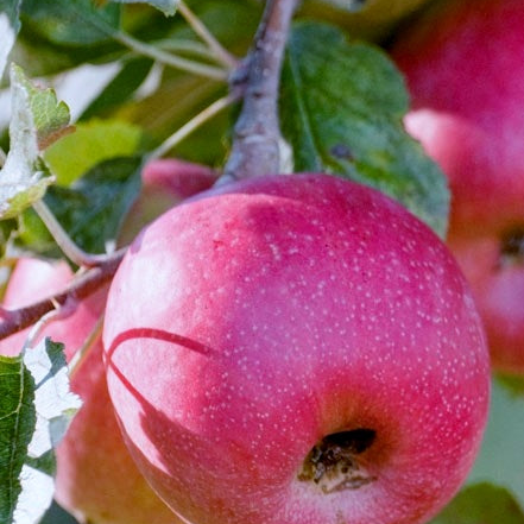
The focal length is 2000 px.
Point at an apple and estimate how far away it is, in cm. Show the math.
Pixel: (296, 366)
Opposite edges: (157, 220), (439, 509)
Span in the image = √((439 − 157)² + (509 − 220)²) = 404 px
Real span ≈ 7.1 cm
Distance = focal length × real span ÷ span in the image = 2000 × 7.1 ÷ 404 = 35.1 cm
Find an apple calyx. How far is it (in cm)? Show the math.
Pixel: (339, 461)
Opposite edges: (300, 480), (374, 435)
Span in the image = √((374 − 300)² + (480 − 435)²) = 87 px
Real span ≈ 1.6 cm
Distance = focal length × real span ÷ span in the image = 2000 × 1.6 ÷ 87 = 36.8 cm
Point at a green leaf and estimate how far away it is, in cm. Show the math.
Pixel: (357, 120)
Opposite edges: (290, 39), (444, 229)
Span in the image = √((444 − 290)² + (229 − 39)²) = 245 px
Real span ≈ 5.3 cm
Distance = focal length × real span ÷ span in the image = 2000 × 5.3 ÷ 245 = 43.3 cm
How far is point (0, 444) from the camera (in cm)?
35.3
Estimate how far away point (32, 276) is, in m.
0.425
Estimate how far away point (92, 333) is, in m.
0.387
